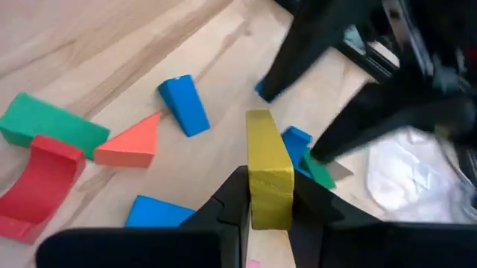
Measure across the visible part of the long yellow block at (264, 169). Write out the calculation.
True size ≈ 1.4 cm
Edge pixels: (248, 171), (293, 168)
Size in pixels = √((293 - 248)² + (171 - 168)²) = 45 px
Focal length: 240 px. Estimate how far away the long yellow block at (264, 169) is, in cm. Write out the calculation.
Distance = focal length × true size / size in pixels = 240 × 1.4 / 45 = 7.5 cm
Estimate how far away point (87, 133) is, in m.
0.19
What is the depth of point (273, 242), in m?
0.23
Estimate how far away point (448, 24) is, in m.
0.12
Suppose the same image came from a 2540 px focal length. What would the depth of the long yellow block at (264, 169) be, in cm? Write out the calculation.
Distance = focal length × true size / size in pixels = 2540 × 1.4 / 45 = 79.0 cm
